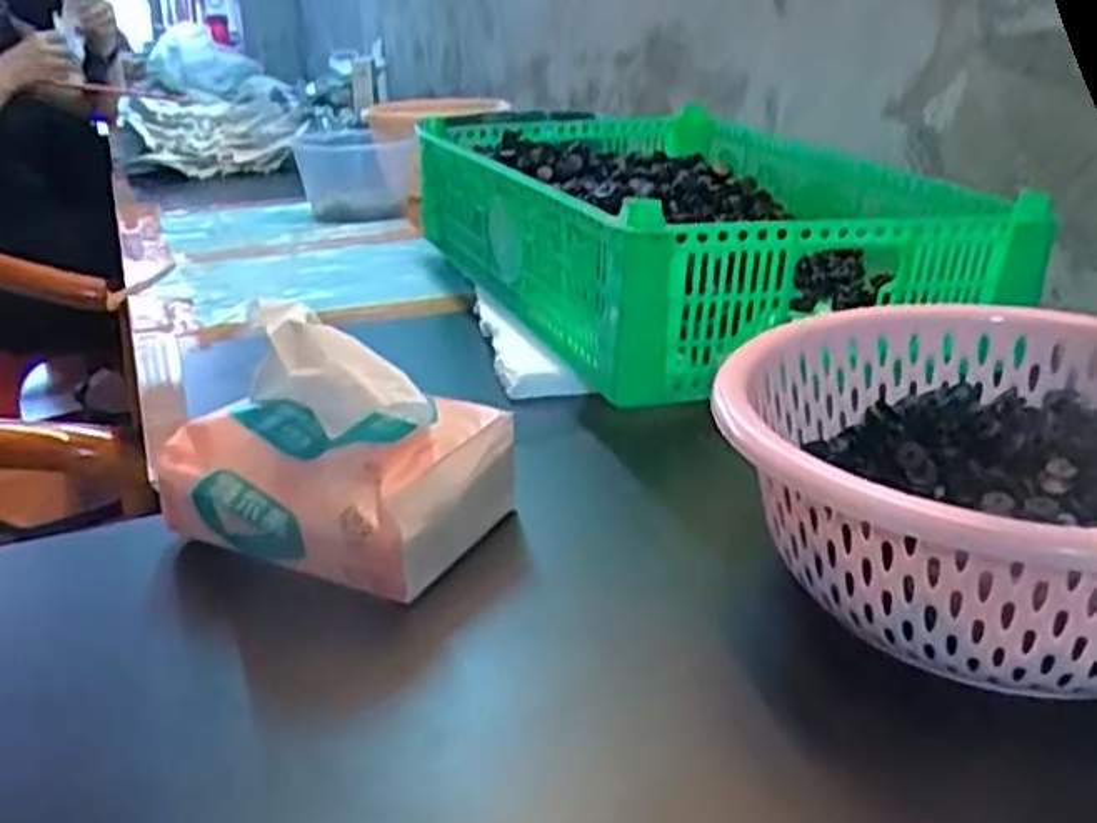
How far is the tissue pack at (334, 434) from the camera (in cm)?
47.0
